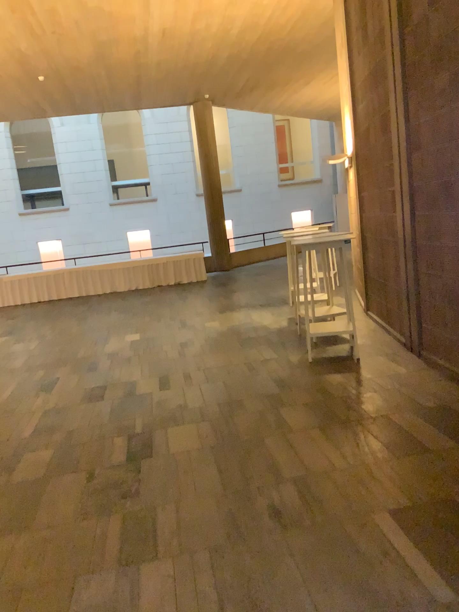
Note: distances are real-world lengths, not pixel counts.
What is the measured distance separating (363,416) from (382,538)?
138 cm

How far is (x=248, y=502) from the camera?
267 cm

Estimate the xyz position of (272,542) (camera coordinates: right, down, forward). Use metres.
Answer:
(0.20, 1.11, 2.32)

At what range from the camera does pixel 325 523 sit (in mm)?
2412

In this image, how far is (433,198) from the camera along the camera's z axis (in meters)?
4.16

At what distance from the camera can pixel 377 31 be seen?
15.3 feet

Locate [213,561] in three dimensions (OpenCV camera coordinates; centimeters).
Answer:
(-7, 115, 224)

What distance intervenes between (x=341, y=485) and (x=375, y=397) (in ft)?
4.32

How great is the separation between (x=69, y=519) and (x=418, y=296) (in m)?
3.47

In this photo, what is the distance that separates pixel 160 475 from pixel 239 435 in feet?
2.22

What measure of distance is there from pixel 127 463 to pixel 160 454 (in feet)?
0.73

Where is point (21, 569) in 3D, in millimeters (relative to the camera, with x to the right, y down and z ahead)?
(-953, 1242, 2342)

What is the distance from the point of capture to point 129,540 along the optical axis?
2465 mm

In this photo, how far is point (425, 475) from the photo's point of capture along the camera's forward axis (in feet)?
8.91

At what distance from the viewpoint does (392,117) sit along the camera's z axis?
472 cm

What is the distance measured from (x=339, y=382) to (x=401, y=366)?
0.67 m

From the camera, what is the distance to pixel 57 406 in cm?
457

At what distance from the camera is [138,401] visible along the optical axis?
4.44 metres
